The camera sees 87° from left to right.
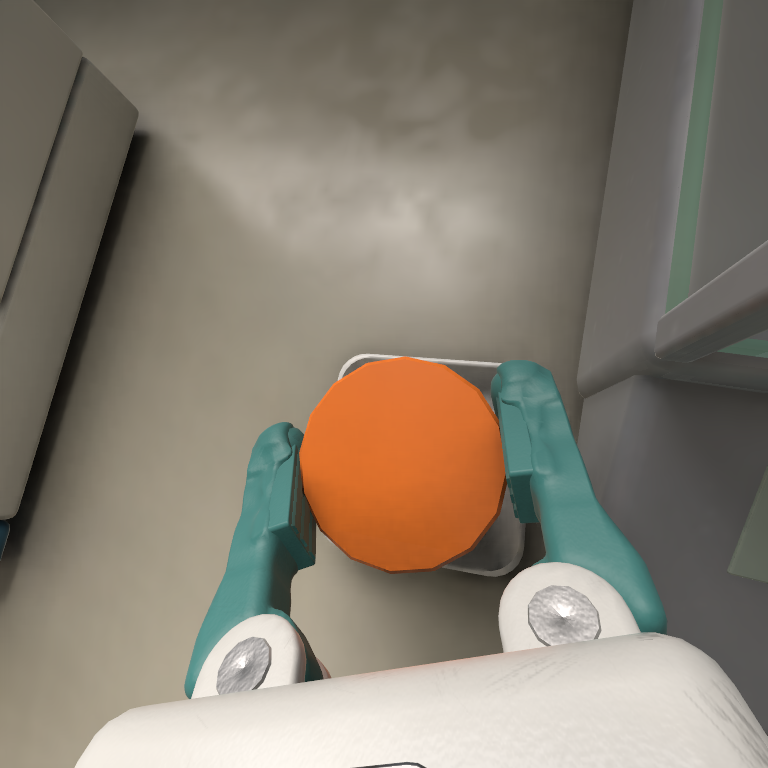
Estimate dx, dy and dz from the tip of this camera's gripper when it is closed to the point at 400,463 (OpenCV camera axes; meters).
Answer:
(-0.001, 0.008, -0.020)

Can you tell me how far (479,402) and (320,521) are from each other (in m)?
0.051

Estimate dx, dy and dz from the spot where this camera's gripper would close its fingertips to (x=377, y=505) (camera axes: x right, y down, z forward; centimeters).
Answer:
(-0.6, 1.9, -2.1)

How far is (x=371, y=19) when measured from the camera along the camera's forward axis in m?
0.224

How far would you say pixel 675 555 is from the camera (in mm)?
107

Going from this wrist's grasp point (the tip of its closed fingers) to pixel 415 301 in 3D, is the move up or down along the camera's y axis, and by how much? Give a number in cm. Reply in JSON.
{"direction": "up", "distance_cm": 5.1}

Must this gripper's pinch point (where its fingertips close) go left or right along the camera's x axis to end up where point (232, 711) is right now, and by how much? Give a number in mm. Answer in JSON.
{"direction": "left", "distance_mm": 22}

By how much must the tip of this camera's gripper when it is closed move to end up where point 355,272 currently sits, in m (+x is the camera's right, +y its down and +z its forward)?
(-0.019, -0.068, 0.078)

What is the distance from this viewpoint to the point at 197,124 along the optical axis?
0.784 ft

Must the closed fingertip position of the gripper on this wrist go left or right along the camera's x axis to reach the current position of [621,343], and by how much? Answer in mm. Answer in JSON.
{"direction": "right", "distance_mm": 59}

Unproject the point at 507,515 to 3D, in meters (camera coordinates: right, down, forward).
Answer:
(0.048, 0.051, 0.156)

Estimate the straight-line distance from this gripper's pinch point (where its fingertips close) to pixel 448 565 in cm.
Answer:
6.5

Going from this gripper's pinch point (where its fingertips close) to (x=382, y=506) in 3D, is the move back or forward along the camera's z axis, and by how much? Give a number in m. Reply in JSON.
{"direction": "back", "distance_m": 0.021}

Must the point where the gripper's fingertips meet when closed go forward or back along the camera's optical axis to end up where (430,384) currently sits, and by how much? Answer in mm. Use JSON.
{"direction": "back", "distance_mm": 19}

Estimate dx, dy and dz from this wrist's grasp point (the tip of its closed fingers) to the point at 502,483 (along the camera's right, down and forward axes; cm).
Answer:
(2.3, 1.2, -2.6)

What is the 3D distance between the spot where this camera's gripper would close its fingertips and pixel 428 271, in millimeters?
97

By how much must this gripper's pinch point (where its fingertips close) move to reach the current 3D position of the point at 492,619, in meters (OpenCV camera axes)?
(0.039, 0.083, 0.040)

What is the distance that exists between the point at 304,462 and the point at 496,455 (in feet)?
0.163

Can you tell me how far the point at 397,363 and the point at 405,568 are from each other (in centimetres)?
5.1

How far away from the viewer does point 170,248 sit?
228 mm
